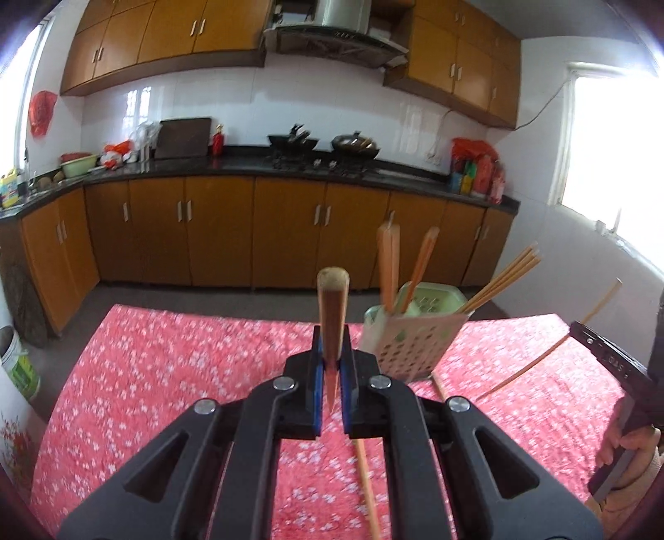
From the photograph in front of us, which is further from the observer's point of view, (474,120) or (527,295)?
(474,120)

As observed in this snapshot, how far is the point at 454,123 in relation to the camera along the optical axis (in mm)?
1758

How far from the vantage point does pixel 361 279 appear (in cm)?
165.2

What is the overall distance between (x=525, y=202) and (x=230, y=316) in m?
2.25

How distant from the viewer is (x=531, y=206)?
1.48 meters

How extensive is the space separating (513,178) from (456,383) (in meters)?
2.06

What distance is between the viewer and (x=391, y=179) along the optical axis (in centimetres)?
151.6

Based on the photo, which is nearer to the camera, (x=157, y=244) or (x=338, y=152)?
(x=157, y=244)

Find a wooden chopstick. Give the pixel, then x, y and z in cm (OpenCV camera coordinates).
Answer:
[332, 299], at (0.0, 0.7, 6.8)

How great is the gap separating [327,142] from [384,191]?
0.67 metres

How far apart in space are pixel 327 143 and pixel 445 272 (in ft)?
4.24

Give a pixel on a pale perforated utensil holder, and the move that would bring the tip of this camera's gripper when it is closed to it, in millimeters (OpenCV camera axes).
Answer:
(410, 344), offset (103, 60, 179)

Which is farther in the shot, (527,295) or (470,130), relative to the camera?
(470,130)

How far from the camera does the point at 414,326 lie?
0.29 metres

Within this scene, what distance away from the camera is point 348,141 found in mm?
1405

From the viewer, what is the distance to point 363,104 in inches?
62.69

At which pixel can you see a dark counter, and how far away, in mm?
[290,165], 1338 mm

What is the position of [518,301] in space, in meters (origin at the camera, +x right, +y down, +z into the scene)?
(1.496, 0.238, 1.624)

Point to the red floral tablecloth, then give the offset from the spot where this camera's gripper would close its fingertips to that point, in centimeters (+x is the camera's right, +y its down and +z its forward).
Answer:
(165,374), offset (-23.9, 11.3, 16.0)

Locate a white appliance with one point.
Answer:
(16, 415)

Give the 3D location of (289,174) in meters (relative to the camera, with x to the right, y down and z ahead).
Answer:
(-0.216, -0.494, 1.229)

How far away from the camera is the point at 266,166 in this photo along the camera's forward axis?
126.5 cm
